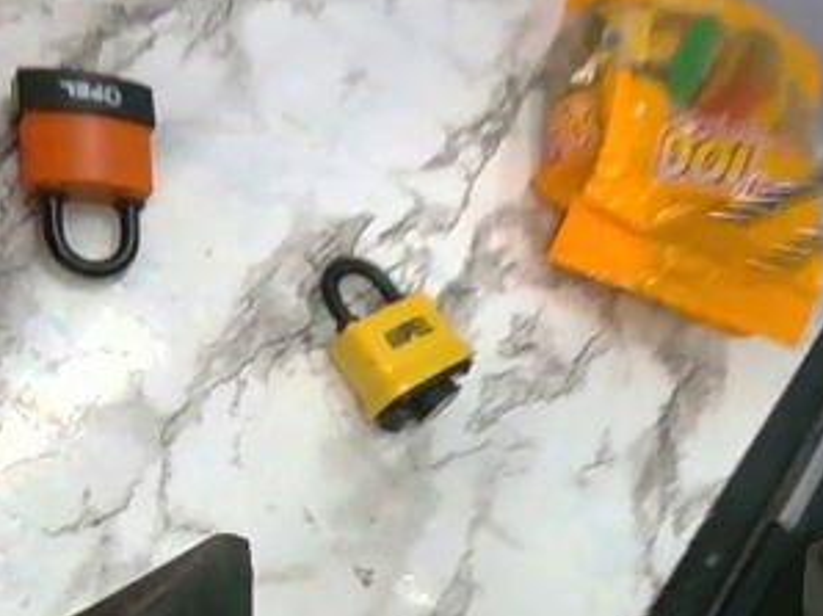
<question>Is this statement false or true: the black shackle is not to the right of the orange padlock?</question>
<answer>False.</answer>
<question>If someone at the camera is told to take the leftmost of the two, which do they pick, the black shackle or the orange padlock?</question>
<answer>The orange padlock.</answer>
